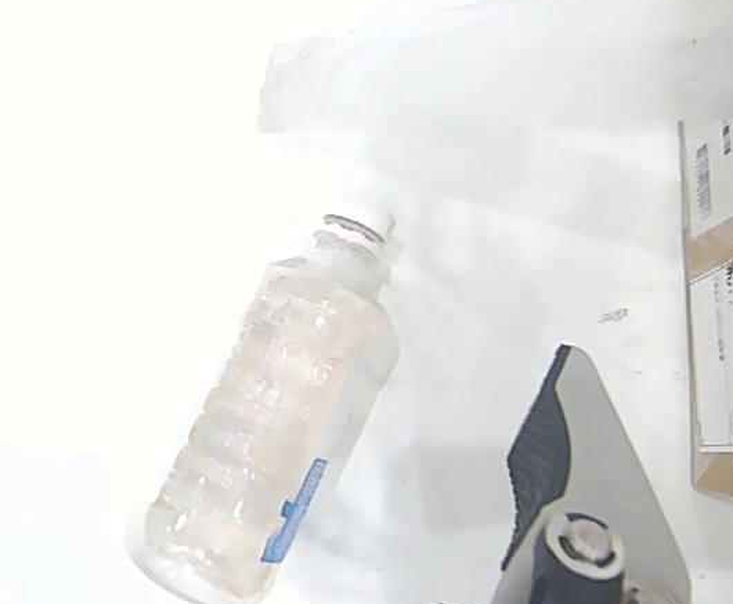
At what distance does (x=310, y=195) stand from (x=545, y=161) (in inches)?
4.43

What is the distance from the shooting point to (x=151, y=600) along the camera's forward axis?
30.1 cm

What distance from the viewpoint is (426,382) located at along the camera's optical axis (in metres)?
0.323

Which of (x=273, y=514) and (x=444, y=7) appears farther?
(x=444, y=7)

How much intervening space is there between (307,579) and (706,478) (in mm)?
177

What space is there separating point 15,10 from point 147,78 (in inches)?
3.72

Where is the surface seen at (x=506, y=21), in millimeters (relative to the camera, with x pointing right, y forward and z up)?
(69, 353, 140)

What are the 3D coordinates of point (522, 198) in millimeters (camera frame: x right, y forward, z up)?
(73, 339, 49)

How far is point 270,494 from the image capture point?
0.845ft

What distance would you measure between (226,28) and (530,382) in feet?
0.776

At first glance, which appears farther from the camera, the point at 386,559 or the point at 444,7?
the point at 444,7

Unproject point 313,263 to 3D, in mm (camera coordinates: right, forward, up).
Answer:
(-22, 279, 16)

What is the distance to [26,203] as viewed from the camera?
1.083 feet

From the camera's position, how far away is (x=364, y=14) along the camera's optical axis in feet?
1.155

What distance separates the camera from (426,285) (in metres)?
0.331

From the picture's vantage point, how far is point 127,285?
0.325m

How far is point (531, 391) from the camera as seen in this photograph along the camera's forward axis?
325 mm

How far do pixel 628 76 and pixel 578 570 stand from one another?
312 mm

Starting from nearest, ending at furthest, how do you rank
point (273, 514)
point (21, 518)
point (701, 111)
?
1. point (273, 514)
2. point (21, 518)
3. point (701, 111)

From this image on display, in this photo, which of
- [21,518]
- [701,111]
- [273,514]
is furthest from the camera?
[701,111]

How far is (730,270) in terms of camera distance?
29.8 centimetres

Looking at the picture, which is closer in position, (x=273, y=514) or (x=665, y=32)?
(x=273, y=514)

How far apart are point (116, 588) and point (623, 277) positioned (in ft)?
0.922
